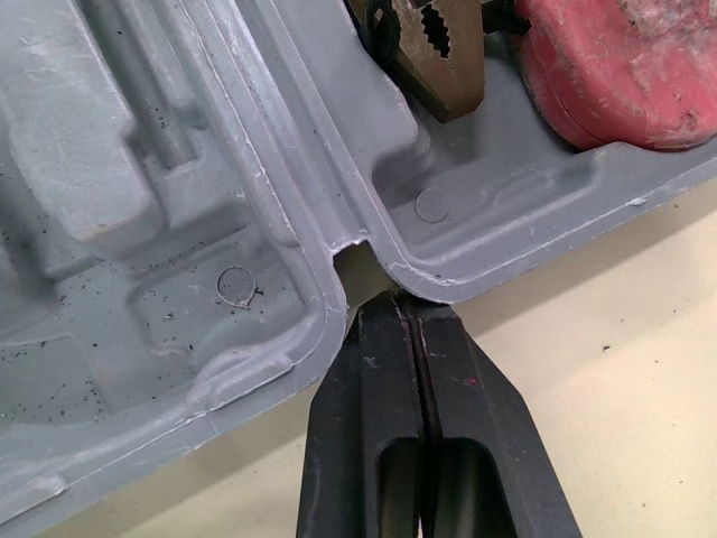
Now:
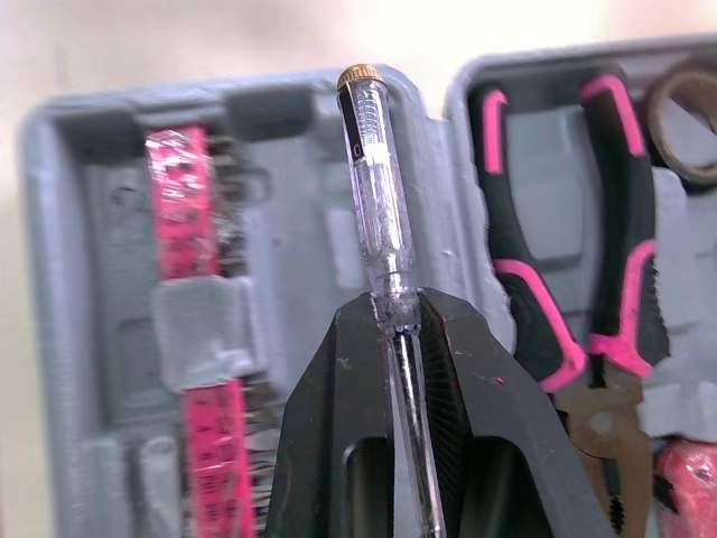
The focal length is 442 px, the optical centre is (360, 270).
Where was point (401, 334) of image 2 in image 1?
moved
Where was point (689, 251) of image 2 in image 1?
out of view
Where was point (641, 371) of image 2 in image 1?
out of view
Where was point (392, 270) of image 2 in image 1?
moved
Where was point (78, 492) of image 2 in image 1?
out of view
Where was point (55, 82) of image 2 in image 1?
out of view
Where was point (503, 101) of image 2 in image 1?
out of view
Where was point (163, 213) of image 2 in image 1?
out of view
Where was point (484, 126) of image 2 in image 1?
out of view
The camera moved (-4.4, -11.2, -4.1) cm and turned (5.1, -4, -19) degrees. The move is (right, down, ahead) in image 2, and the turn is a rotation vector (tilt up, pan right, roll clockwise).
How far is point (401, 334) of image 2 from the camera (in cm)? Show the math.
In image 1: it moved, so can't triangulate
Depth ≈ 9.1 cm
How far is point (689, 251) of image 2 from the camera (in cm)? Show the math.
In image 1: out of view, so can't triangulate
Depth ≈ 14.5 cm
